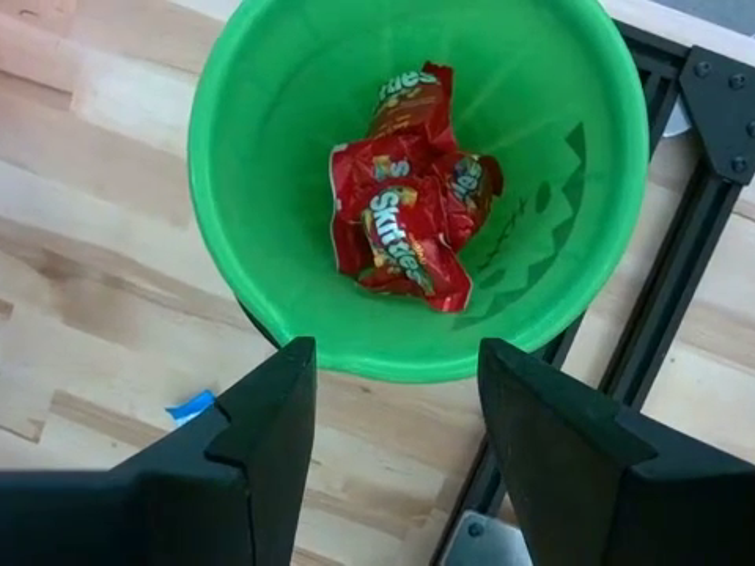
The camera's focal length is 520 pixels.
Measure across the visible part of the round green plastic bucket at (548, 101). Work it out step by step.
True size ~ 16.4 cm
Opposite edges: (192, 191), (642, 191)
Apparent size = 642 - 192 = 450 px
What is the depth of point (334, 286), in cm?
25.1
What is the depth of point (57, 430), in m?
0.35
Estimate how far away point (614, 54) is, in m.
0.18
